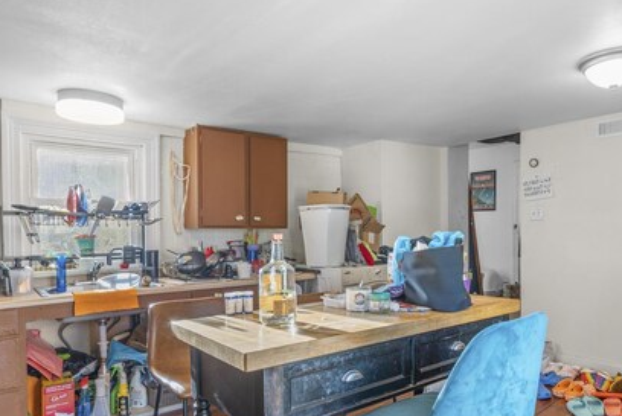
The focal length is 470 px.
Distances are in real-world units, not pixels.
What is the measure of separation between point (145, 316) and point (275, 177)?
5.17 feet

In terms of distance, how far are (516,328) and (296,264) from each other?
11.7 feet

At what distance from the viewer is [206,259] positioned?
3891 mm

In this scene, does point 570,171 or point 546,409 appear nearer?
point 546,409

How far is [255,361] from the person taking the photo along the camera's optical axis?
3.81ft

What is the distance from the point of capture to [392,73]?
2714mm

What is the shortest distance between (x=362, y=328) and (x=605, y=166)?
3.12 m

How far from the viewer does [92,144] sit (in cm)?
383

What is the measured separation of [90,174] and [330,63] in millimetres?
2228

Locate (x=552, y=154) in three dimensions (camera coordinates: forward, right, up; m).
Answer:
(3.86, 2.12, 0.47)

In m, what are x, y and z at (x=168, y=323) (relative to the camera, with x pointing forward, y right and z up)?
(2.20, -0.63, -0.53)

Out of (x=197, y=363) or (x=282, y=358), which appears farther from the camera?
(x=197, y=363)

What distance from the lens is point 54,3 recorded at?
2.06m

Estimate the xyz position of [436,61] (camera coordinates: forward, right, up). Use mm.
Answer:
(2496, 685, 783)

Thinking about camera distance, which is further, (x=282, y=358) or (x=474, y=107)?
(x=474, y=107)

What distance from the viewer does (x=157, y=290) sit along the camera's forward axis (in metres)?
3.22

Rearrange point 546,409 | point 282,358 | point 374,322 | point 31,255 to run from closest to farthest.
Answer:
point 282,358 → point 374,322 → point 546,409 → point 31,255

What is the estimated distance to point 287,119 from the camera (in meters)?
3.85

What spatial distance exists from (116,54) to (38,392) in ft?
6.56

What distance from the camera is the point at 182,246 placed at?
4.12 metres

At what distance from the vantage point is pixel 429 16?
1980 mm

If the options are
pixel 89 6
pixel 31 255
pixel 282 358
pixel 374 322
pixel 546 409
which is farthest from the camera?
pixel 31 255

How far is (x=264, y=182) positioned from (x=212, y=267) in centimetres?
90
